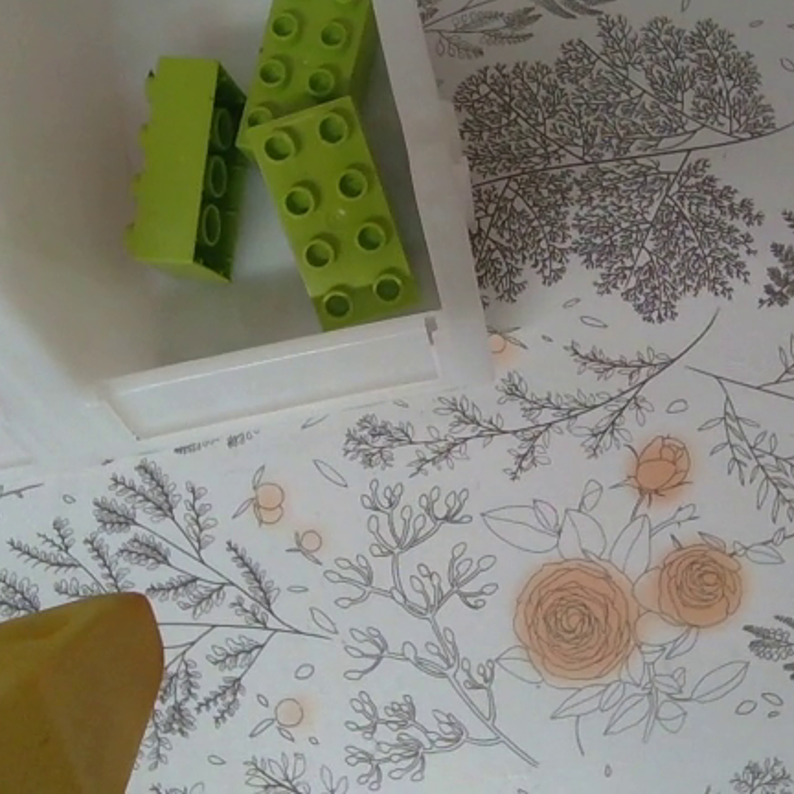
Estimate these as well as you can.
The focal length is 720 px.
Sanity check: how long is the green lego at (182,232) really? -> roughly 7 centimetres
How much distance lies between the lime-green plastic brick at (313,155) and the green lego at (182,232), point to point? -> roughly 5 centimetres
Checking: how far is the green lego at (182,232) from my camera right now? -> roughly 21 centimetres
